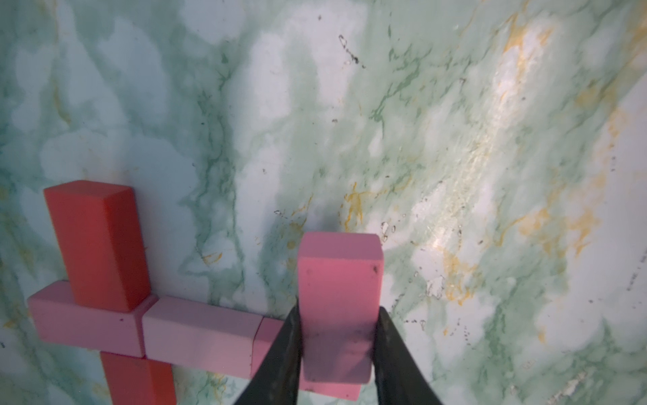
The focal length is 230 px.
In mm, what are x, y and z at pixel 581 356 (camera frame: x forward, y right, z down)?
(124, 135, 86)

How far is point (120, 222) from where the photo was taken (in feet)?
0.358

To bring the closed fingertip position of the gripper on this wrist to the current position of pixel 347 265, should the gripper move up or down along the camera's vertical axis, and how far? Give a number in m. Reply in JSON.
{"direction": "up", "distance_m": 0.027}

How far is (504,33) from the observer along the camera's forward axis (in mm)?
87

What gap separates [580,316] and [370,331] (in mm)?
119

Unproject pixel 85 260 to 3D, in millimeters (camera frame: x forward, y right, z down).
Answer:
(110, -121, 32)

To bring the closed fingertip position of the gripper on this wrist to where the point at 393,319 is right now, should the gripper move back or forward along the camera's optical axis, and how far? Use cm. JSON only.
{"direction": "forward", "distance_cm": 3.0}

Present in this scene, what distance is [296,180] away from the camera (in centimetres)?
10.7

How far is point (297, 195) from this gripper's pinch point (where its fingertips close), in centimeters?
5.3

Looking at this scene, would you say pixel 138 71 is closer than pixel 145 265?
Yes

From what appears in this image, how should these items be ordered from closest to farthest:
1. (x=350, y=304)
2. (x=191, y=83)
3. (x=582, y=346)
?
(x=350, y=304) < (x=191, y=83) < (x=582, y=346)

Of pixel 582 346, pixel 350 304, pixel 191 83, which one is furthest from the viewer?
pixel 582 346

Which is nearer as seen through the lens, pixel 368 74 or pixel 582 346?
pixel 368 74

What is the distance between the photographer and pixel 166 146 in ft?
0.360

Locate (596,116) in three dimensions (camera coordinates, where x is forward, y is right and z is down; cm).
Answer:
(9.1, 10.6, -2.8)

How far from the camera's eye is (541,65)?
8.8 centimetres

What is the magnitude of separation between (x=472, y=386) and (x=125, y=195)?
0.215m

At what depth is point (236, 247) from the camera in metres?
0.119

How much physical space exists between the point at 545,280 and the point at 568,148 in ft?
0.202

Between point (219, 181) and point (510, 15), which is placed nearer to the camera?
point (510, 15)

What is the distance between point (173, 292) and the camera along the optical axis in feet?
0.426

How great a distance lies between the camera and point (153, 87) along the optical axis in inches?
4.02

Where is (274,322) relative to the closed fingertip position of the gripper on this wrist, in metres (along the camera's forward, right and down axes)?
(0.030, -0.033, 0.018)

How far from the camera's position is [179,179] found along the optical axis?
0.373 ft

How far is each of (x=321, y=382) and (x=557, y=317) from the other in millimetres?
124

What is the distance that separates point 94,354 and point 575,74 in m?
0.298

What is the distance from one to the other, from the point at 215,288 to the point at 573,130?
18.5 centimetres
